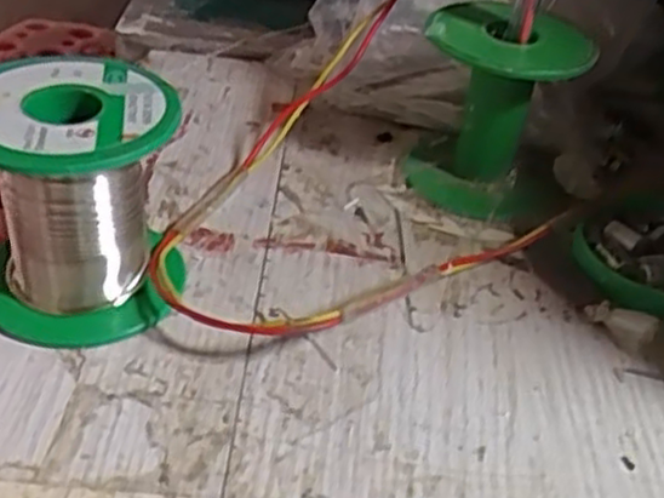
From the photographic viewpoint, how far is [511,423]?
271 mm

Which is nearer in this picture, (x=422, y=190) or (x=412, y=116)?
(x=422, y=190)

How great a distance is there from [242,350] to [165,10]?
10.41 inches

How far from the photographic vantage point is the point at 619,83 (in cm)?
44.7

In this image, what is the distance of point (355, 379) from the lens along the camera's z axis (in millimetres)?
283

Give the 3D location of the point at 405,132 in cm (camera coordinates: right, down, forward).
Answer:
(3.5, -5.6, 41.1)

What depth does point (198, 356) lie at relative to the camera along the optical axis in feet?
0.926

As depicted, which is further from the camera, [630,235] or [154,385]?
[630,235]

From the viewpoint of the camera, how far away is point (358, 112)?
42.1 cm

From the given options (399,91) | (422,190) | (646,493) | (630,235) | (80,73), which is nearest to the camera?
(646,493)

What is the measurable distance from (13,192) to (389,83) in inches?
7.98

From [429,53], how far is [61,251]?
21.7cm

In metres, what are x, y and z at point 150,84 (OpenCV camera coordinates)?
(-0.058, -0.053, 0.280)

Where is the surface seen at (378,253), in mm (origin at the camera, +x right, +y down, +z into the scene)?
(18, 2, 336)

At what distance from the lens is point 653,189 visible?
1.221ft

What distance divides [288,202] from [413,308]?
78mm

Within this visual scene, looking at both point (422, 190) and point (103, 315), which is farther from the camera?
point (422, 190)

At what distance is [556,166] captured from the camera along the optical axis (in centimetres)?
37.4

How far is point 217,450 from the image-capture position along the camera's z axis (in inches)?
9.99

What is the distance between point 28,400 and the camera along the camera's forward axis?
264 millimetres

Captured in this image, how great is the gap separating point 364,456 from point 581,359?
0.091 meters

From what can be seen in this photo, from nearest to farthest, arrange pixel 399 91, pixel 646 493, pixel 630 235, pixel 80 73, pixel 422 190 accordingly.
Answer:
pixel 646 493, pixel 80 73, pixel 630 235, pixel 422 190, pixel 399 91

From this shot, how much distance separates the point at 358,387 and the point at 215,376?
0.046 meters
